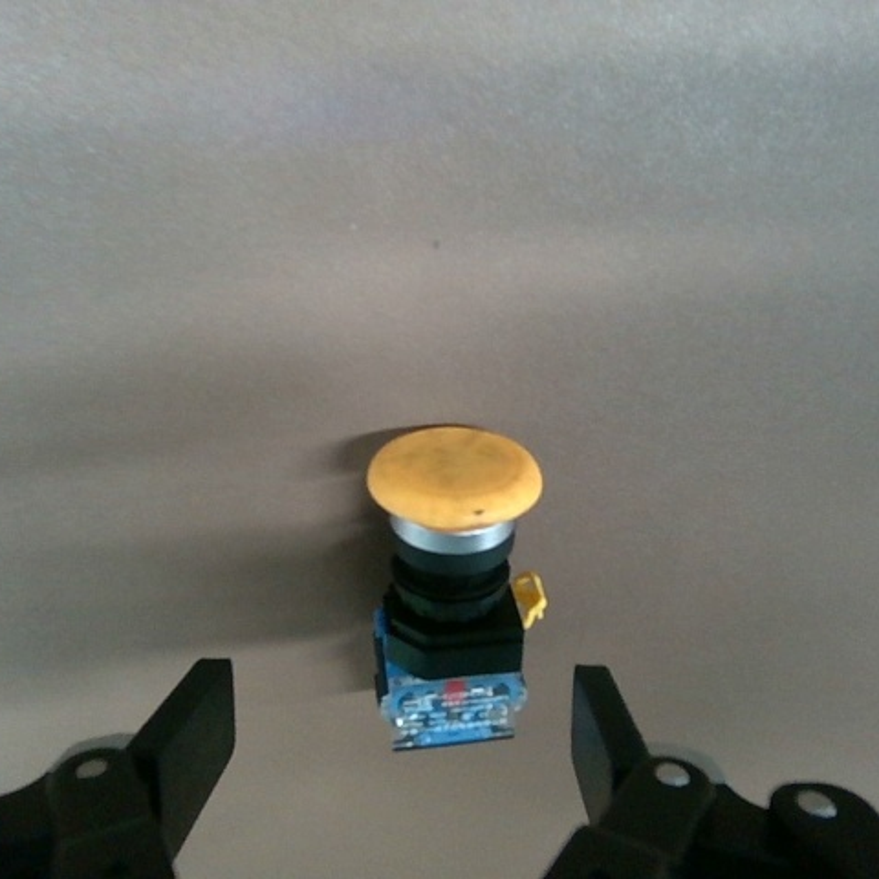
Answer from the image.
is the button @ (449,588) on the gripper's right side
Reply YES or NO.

YES

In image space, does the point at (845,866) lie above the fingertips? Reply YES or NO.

NO

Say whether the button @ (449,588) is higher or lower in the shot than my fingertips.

higher

